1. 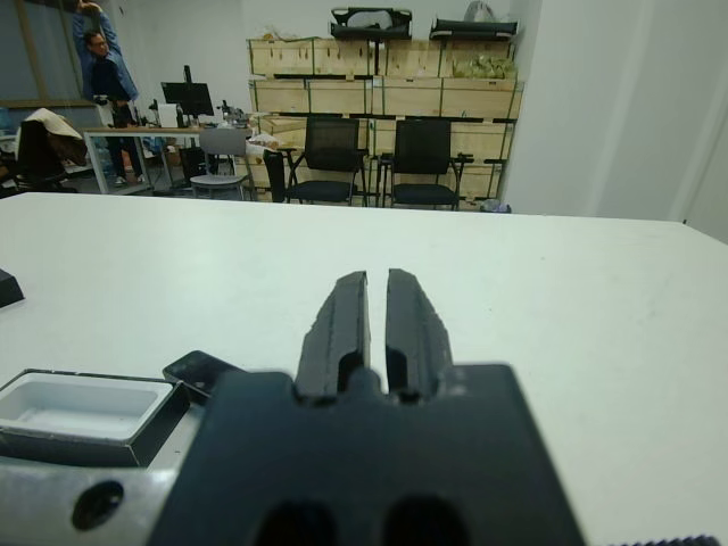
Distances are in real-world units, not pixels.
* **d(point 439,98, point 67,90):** 4.13 meters
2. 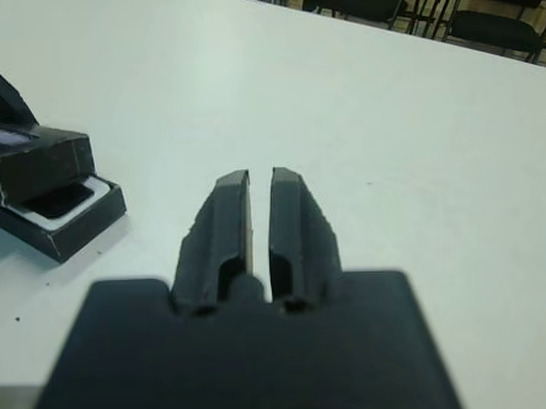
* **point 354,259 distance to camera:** 0.21 meters
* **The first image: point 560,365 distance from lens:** 0.26 meters
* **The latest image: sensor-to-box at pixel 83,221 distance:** 0.19 meters
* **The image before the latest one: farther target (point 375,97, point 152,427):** point 375,97
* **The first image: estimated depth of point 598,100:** 1.88 meters
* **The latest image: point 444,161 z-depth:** 0.29 meters
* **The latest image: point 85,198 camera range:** 0.20 meters
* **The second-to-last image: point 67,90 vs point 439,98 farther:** point 67,90
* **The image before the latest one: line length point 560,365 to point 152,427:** 0.28 meters
